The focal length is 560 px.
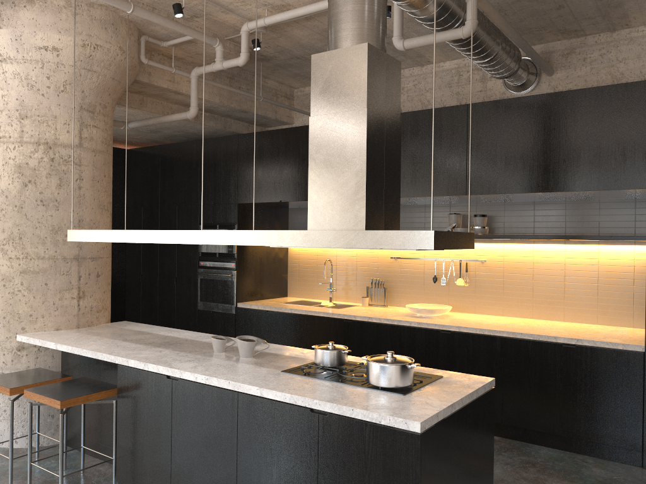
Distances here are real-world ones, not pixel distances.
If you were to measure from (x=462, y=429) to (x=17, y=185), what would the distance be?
3907 mm

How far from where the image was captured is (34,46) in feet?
14.5

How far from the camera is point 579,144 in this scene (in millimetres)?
4616

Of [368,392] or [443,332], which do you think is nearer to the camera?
[368,392]

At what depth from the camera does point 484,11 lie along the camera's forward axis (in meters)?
4.13

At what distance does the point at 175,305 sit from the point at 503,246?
426 centimetres

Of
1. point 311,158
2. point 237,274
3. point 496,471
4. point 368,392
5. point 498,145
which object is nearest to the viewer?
point 368,392

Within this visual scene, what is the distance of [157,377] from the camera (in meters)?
3.45

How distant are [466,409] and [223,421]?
1323mm

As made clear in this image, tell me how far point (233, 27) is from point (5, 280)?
3087 mm

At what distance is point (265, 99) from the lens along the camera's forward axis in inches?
258

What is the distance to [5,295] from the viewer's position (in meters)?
4.58

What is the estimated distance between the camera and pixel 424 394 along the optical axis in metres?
2.89

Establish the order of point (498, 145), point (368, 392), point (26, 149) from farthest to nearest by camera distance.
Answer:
point (498, 145), point (26, 149), point (368, 392)

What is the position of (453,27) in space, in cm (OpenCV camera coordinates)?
(97, -160, 416)

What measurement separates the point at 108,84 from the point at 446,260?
391 cm

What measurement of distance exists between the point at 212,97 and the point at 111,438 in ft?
12.6

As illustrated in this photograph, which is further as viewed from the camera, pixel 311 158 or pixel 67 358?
pixel 67 358

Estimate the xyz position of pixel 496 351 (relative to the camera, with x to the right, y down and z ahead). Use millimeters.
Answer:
(1554, 984, 5001)

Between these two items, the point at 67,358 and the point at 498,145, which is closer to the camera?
the point at 67,358

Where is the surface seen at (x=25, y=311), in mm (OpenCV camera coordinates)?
(-2436, 566, 4581)

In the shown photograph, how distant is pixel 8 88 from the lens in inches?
180

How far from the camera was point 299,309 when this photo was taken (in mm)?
6311
